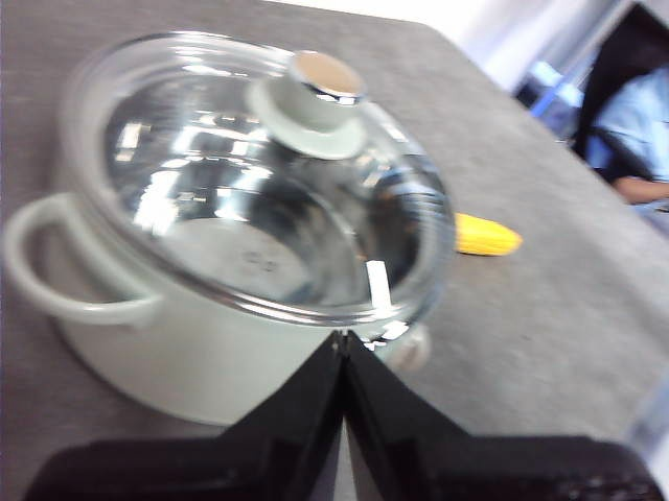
Seen from the camera, the lid lies at a depth of 15.0 in.
For the TCP to aim directly at the pot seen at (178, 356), the required in-plane correction is 3.2 in to the left and 2.3 in down.
Centering the tool tip on the corn calls for a sideways translation of 6.3 in to the right.
Relative to the camera, the pot sits at a depth of 9.2 in.
Along where the gripper points, the separation between its tips and the corn is 15.5 in.
